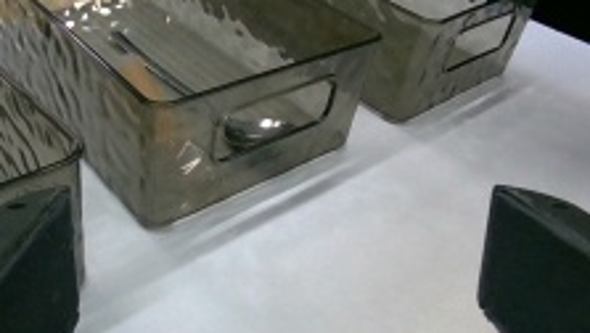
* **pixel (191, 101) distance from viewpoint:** 245mm
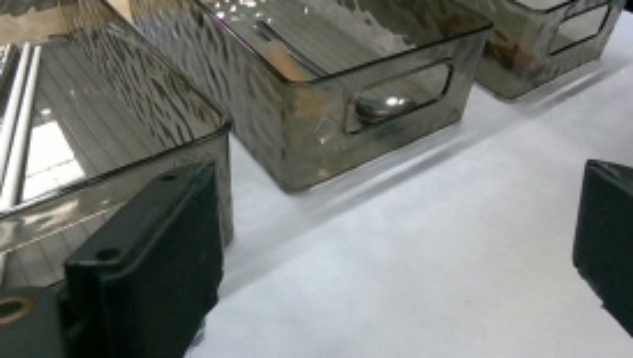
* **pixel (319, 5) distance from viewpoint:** 457mm
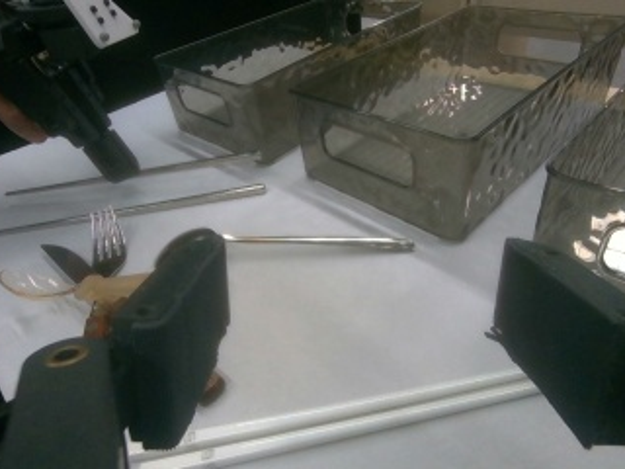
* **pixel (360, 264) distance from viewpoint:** 276mm
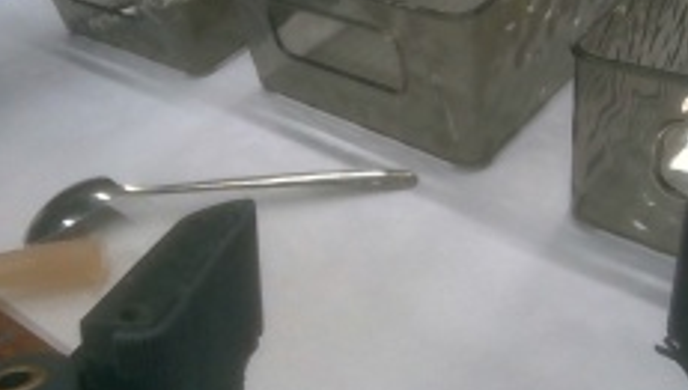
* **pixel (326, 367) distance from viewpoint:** 227mm
